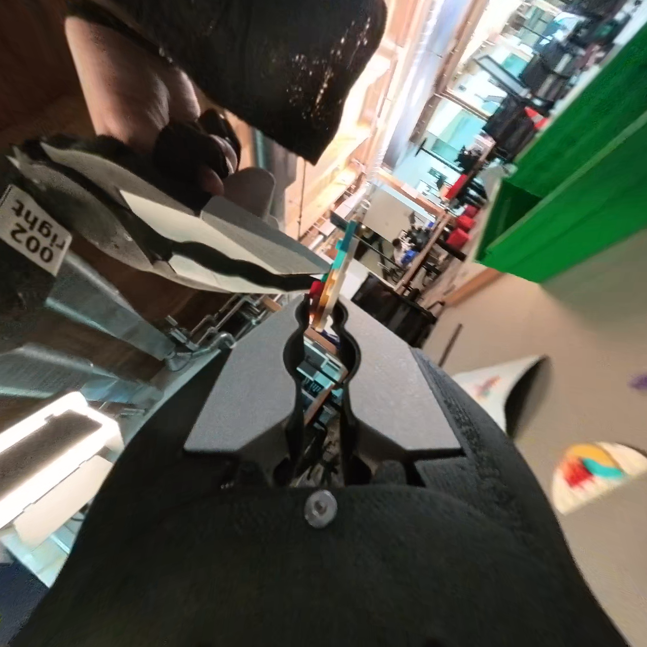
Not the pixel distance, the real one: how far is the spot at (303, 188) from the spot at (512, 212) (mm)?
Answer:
5028 mm
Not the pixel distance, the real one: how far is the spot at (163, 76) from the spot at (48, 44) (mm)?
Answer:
2827 mm
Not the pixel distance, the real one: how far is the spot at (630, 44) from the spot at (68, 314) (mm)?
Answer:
3256 mm
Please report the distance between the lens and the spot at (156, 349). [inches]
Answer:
149 in
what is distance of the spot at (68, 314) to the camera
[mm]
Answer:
2331 mm
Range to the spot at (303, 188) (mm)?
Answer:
4915 mm
